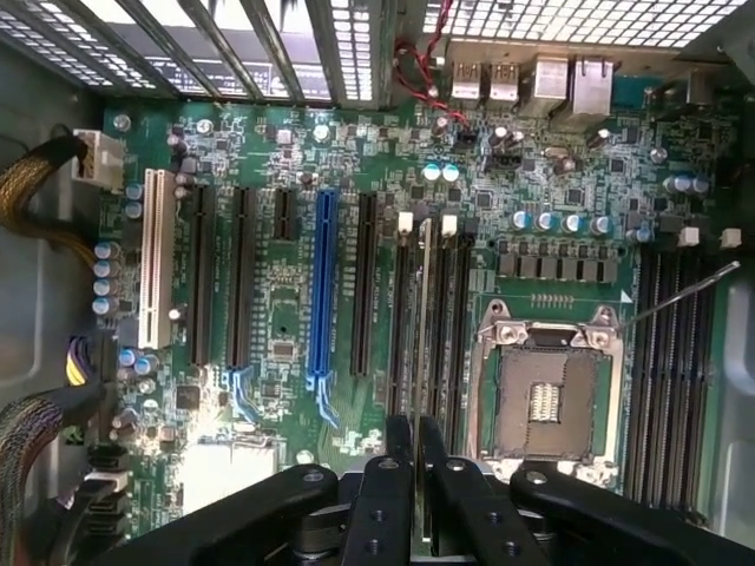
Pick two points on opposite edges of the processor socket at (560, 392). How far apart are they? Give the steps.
Actual size ≈ 7.9 cm
Edges: (468, 386), (620, 396)
Size in pixels = √((620 − 468)² + (396 − 386)²) = 152 px
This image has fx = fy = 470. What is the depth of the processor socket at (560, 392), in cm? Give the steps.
Distance from the camera = focal length × actual size ÷ size in pixels = 470 × 7.9 ÷ 152 = 24.4 cm
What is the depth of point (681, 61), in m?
0.203
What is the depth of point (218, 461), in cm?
23.2
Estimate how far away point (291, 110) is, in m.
0.232
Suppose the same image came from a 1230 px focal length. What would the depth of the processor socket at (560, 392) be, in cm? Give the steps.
Distance from the camera = focal length × actual size ÷ size in pixels = 1230 × 7.9 ÷ 152 = 63.9 cm
